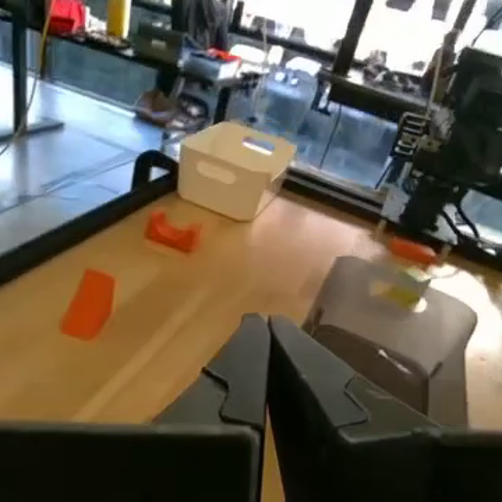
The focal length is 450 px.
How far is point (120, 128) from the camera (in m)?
3.888
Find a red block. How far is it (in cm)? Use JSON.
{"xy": [87, 314], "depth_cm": 40.2}
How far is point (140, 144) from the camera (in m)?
3.654
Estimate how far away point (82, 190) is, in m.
2.708
